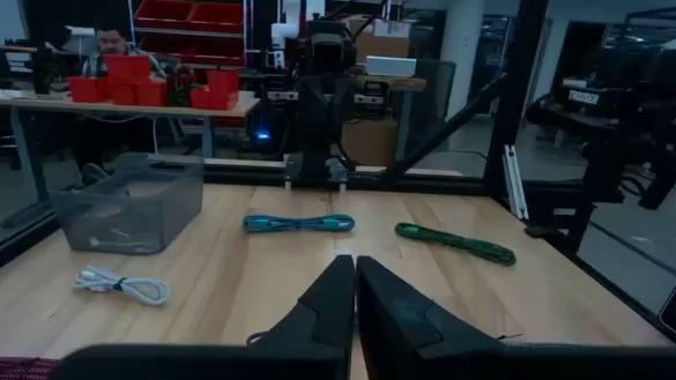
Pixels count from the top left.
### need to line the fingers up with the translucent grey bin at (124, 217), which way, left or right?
left

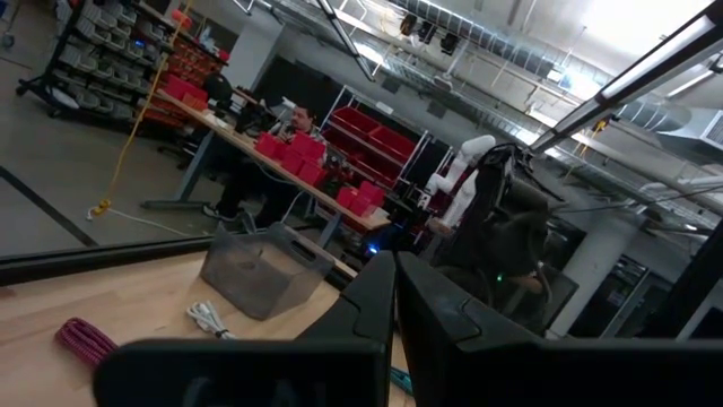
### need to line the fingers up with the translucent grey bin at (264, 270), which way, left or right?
left

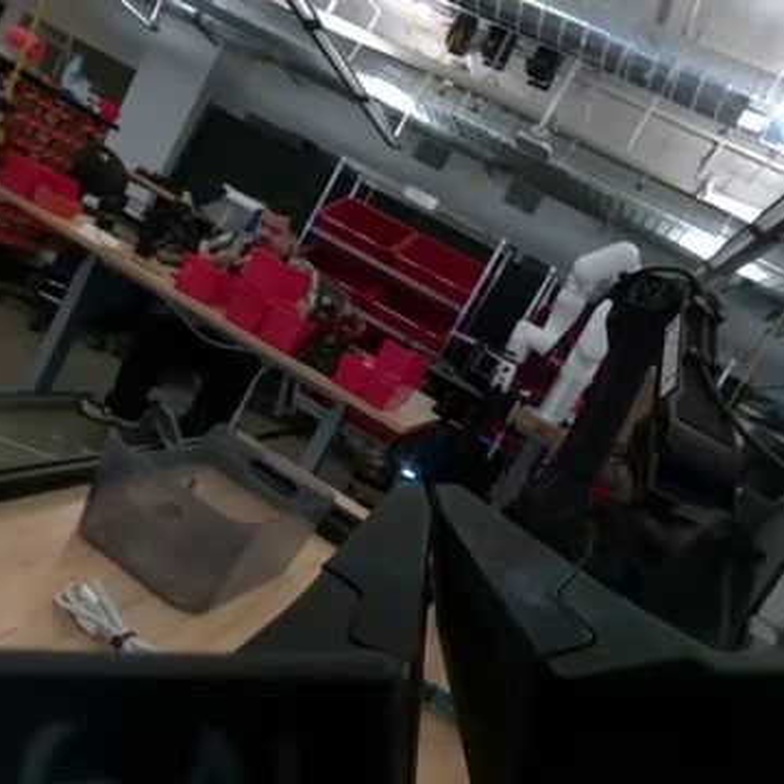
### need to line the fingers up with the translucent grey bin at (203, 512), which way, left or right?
left

